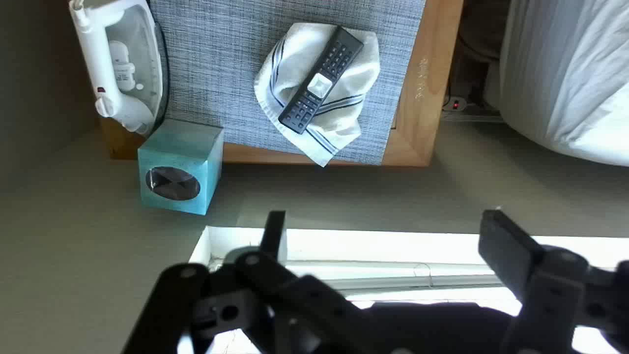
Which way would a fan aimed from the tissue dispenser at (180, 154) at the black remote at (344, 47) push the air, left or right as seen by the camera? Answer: Right
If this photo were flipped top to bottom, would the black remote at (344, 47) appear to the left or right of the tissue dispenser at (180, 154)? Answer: Right
